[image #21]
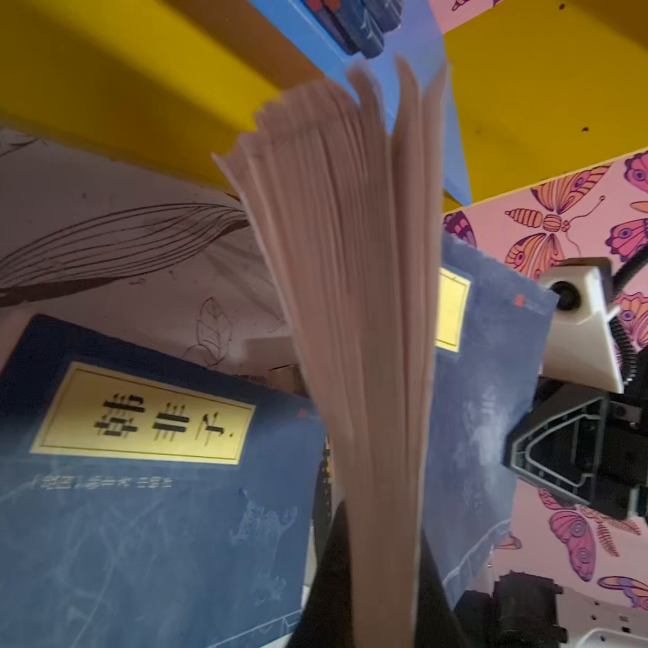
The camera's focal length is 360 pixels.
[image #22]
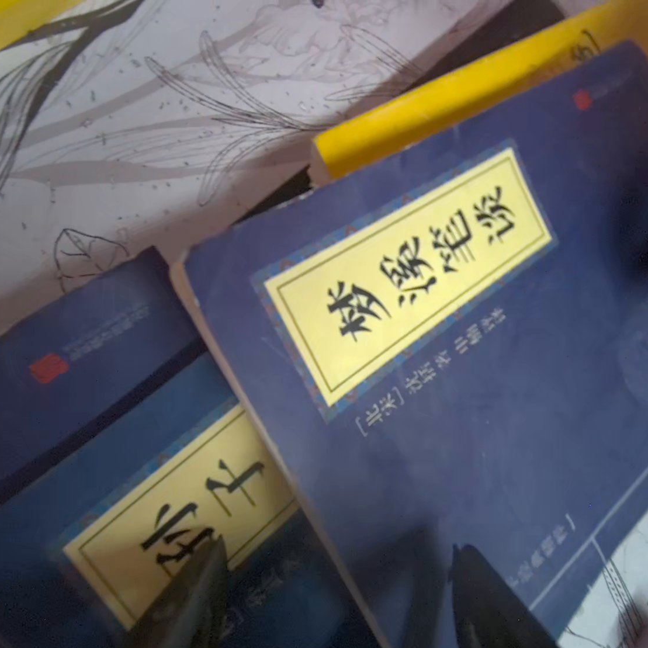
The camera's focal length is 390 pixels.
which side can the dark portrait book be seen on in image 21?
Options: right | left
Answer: left
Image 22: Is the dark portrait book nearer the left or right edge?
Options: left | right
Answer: right
